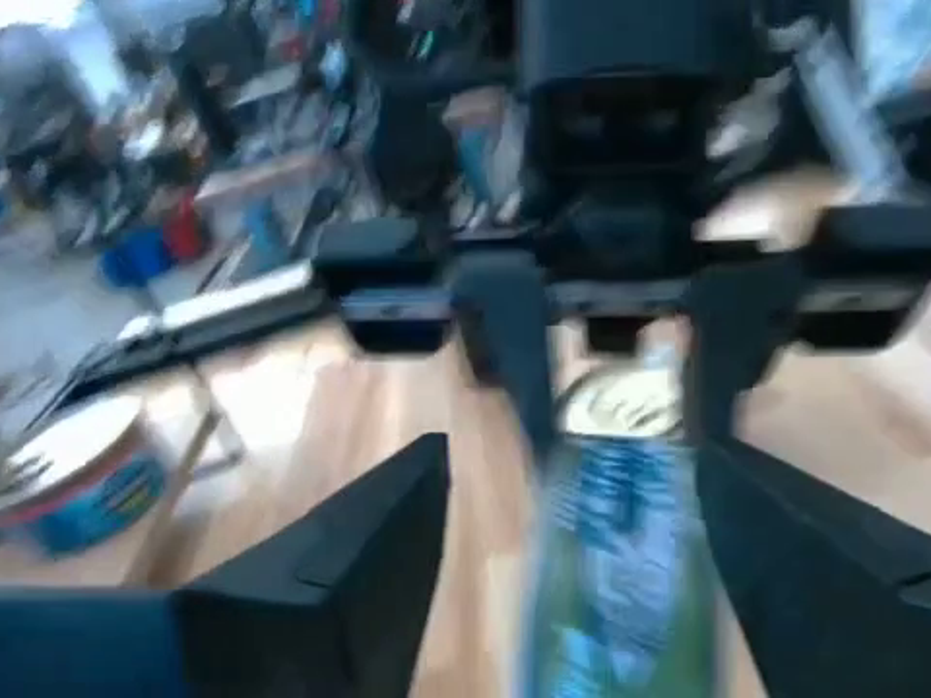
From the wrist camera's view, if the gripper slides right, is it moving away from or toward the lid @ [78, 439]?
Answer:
Away from
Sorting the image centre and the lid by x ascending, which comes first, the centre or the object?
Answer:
The object
